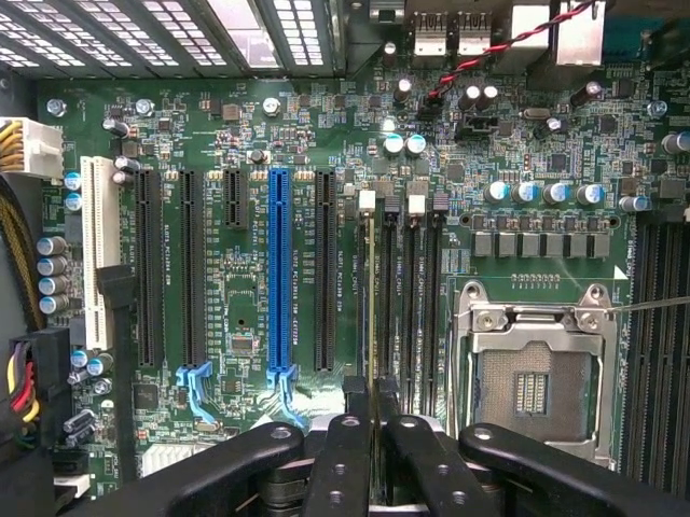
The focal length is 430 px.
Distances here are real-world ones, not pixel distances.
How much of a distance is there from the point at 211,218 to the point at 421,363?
118 mm

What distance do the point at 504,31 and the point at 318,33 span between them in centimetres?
7.6

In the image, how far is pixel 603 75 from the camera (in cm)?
18.6

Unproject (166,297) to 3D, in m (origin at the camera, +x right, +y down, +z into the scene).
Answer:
(-0.084, 0.016, 0.200)

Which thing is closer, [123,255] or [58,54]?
[58,54]

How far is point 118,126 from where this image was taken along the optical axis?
0.19 metres

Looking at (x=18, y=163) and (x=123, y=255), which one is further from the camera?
(x=123, y=255)

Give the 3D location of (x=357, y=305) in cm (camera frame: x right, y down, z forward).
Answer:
(0.6, 1.9, 19.6)

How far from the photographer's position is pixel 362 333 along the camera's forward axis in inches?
7.70

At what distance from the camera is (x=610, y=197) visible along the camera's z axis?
0.621 ft

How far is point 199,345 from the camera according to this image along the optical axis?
19.6 centimetres

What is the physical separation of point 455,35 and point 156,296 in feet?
0.57

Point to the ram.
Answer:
(371, 291)

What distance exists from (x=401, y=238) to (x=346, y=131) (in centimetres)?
5.4

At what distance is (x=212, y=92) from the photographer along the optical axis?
192 millimetres

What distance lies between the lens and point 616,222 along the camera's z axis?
19.0 cm

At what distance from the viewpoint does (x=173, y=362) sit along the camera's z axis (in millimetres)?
202
